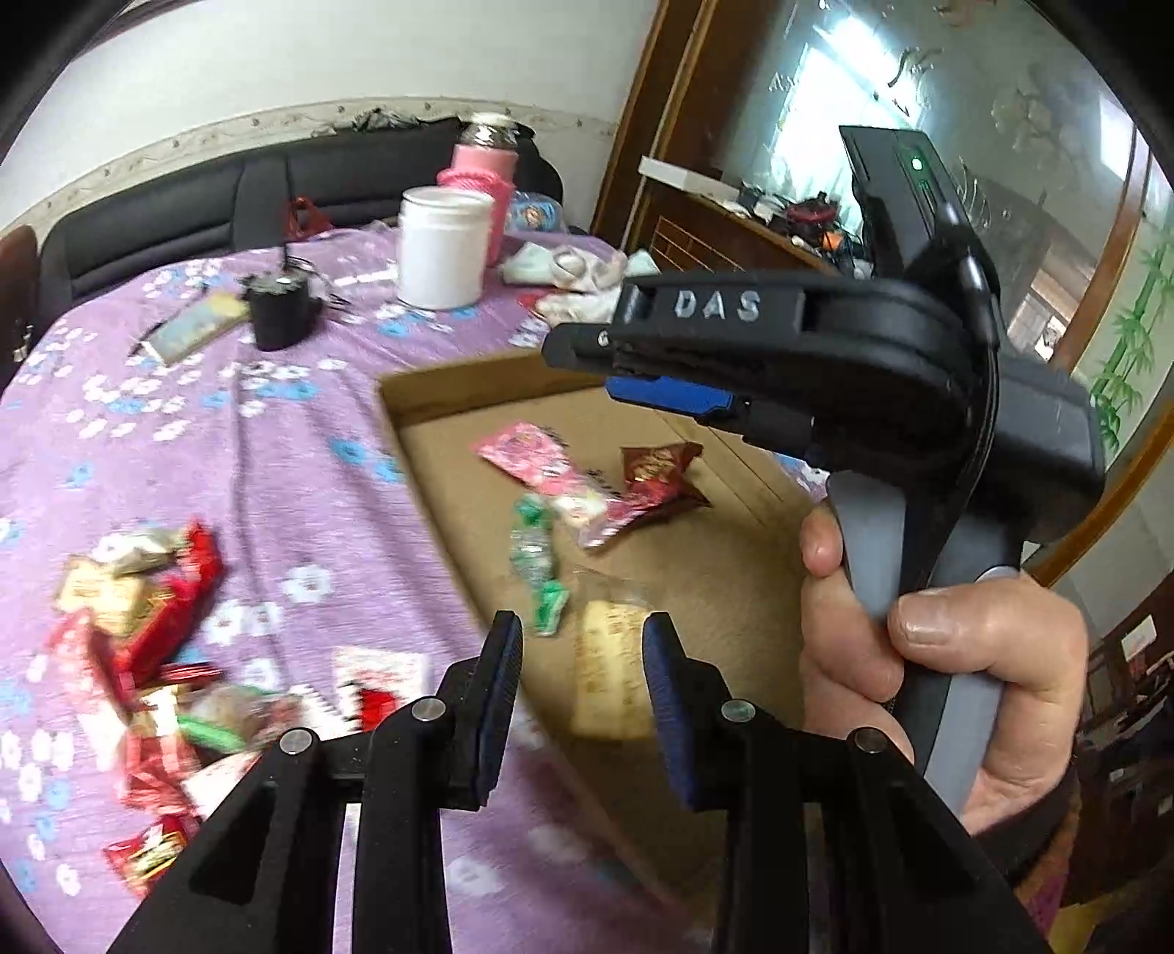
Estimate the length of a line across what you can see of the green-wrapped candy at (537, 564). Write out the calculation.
Real size ≈ 2.1 cm
Endpoints: (513, 570), (557, 561)
Apparent size = √((557 - 513)² + (570 - 561)²) = 45 px
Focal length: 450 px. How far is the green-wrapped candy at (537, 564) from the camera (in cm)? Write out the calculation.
Distance from the camera = focal length · real size / apparent size = 450 · 2.1 / 45 = 21.0 cm
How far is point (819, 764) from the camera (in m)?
0.061
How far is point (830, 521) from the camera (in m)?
0.107
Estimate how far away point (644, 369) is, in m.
0.128
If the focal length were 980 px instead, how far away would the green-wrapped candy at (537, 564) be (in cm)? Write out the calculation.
Distance from the camera = focal length · real size / apparent size = 980 · 2.1 / 45 = 45.7 cm
